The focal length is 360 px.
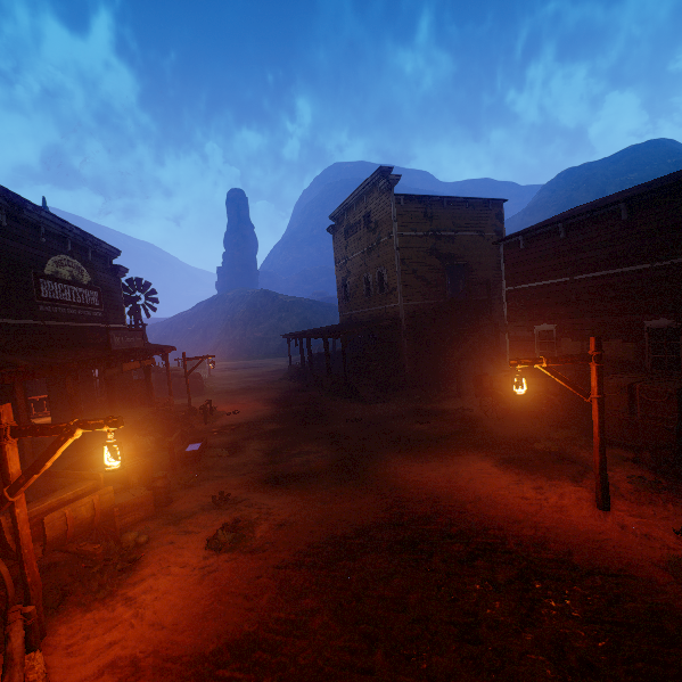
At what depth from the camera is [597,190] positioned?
76160 mm

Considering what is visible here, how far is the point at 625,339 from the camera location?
11.8 metres

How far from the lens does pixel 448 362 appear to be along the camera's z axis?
72.6ft

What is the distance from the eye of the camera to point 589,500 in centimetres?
747

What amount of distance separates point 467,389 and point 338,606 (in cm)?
1594

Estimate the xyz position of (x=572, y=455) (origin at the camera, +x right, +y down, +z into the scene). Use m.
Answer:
(6.24, 3.12, 9.76)

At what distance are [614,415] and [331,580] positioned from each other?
30.4 ft

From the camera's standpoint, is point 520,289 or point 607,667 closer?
point 607,667

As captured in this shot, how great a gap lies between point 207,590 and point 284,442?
7.47 m

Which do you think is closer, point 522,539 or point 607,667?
point 607,667

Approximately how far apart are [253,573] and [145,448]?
29.1ft

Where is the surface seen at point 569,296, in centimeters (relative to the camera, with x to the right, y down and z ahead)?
(845, -162, 1347)

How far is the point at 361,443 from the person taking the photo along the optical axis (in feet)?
40.6

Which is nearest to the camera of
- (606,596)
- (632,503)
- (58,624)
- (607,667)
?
(607,667)

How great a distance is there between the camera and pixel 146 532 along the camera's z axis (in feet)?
25.4

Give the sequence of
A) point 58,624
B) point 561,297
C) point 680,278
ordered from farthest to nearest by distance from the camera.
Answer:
point 561,297
point 680,278
point 58,624

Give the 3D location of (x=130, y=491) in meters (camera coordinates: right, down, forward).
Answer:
(-4.95, 3.54, 8.49)

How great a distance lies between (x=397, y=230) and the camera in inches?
822

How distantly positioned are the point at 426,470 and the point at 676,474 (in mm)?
5309

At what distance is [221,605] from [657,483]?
9.04 meters

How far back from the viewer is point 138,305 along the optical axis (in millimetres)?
23826

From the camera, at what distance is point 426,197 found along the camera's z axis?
21505 mm
